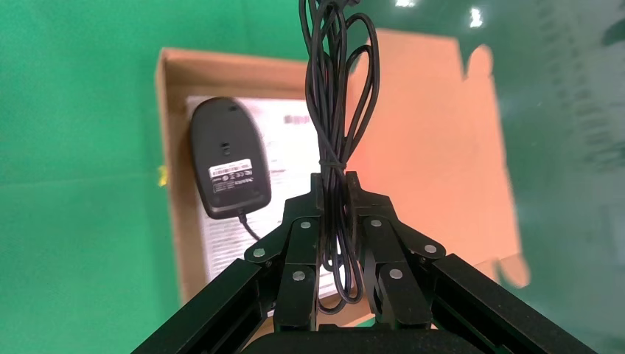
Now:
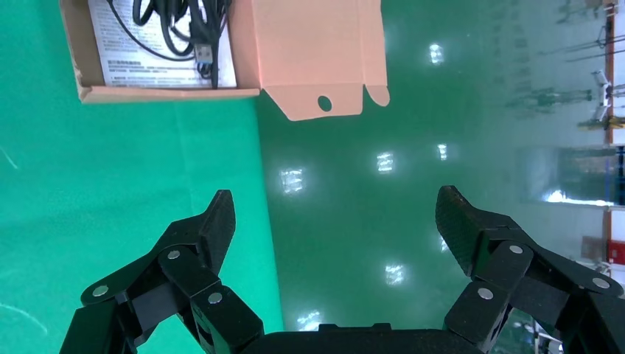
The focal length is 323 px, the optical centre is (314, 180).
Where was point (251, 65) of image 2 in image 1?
hidden
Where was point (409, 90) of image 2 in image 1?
[542, 249]
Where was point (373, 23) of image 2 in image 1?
[497, 186]
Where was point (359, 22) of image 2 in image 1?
[483, 191]
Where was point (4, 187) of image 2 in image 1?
out of view
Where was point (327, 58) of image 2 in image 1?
[455, 246]
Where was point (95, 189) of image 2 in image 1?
out of view
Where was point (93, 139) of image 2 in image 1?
out of view
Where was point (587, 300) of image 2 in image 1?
on the gripper
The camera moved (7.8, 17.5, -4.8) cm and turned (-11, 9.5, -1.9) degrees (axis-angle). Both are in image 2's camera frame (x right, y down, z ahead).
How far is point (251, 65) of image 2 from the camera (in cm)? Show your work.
Match in image 1: hidden, so can't triangulate
Depth ≈ 38.7 cm
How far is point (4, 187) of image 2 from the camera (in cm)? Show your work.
Match in image 1: out of view, so can't triangulate
Depth ≈ 28.0 cm
